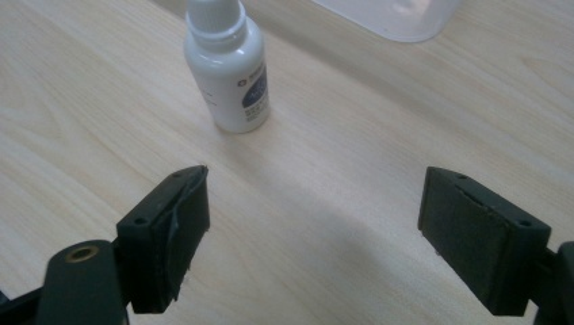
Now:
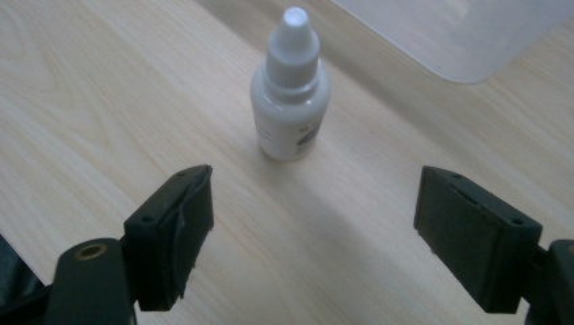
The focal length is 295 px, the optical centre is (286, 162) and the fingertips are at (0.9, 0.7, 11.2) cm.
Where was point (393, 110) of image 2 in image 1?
[346, 75]
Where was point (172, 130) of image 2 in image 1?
[125, 116]
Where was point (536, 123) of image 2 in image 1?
[489, 73]
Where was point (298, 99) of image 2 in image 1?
[228, 46]
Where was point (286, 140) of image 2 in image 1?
[230, 100]
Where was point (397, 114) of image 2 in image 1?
[350, 78]
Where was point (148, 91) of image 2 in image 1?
[100, 83]
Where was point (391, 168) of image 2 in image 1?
[352, 130]
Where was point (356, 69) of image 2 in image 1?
[307, 41]
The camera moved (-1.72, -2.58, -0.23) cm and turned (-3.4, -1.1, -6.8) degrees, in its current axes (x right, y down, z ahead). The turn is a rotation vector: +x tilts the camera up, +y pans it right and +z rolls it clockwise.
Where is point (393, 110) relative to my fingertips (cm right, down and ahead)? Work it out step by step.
In image 1: (346, 75)
Lens distortion: small
Without the rotation = (346, 75) rotated by (3.4, 1.1, 6.8) degrees = (364, 64)
Shift in y = 64 - 110 = -46 px
Pixels from centre = 64 - 162 = -98 px
Depth = (focal length * move down - pixels from centre * move ahead) / shift = (295 * (-2.58) - (-98) * (-0.23)) / (-46) = (-761.1 - 22.54) / (-46) = -783.64 / (-46) = 17.0 cm
Right of the camera = (x - centre x) * depth / focal length = (393 - 286) * 17.0 / 295 = 6.2 cm
Down from the camera = (y - centre y) * depth / focal length = (110 - 162) * 17.0 / 295 = -3.0 cm
Offset = (right, down, depth) - fingertips = (6.2, -3.0, 17.0) - (0.9, 0.7, 11.2) = (5.3, -3.7, 5.8) cm
Between the fingers? no
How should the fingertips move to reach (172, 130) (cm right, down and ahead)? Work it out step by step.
In image 1: (125, 116)
Lens distortion: small
Without the rotation = (125, 116) rotated by (3.4, 1.1, 6.8) degrees = (138, 80)
Shift in y = 80 - 130 = -50 px
Pixels from centre = 80 - 162 = -82 px
Depth = (focal length * move down - pixels from centre * move ahead) / shift = (295 * (-2.58) - (-82) * (-0.23)) / (-50) = (-761.1 - 18.86) / (-50) = -779.96 / (-50) = 15.6 cm
Right of the camera = (x - centre x) * depth / focal length = (172 - 286) * 15.6 / 295 = -6.0 cm
Down from the camera = (y - centre y) * depth / focal length = (130 - 162) * 15.6 / 295 = -1.7 cm
Offset = (right, down, depth) - fingertips = (-6.0, -1.7, 15.6) - (0.9, 0.7, 11.2) = (-6.9, -2.4, 4.4) cm
Between the fingers? no
